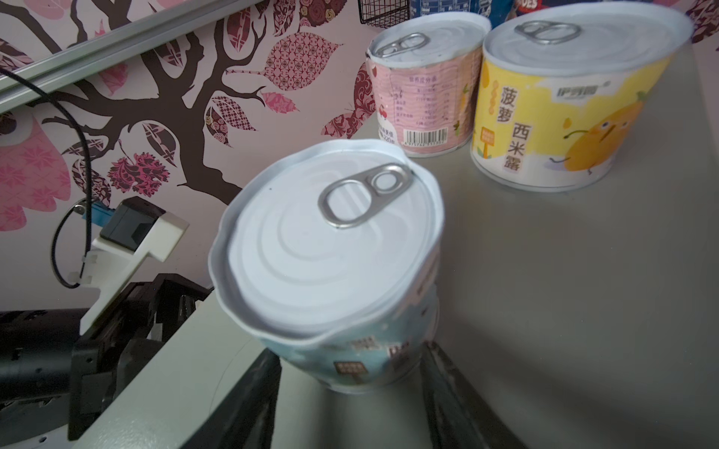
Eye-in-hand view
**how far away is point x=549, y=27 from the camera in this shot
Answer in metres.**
0.132 metres

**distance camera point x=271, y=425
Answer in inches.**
3.3 inches

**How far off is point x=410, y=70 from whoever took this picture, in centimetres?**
14.4 centimetres

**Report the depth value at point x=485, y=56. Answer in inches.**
5.0 inches

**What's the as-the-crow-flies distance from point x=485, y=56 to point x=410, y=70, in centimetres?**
3.8 centimetres

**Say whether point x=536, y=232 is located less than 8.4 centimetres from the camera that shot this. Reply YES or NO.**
NO

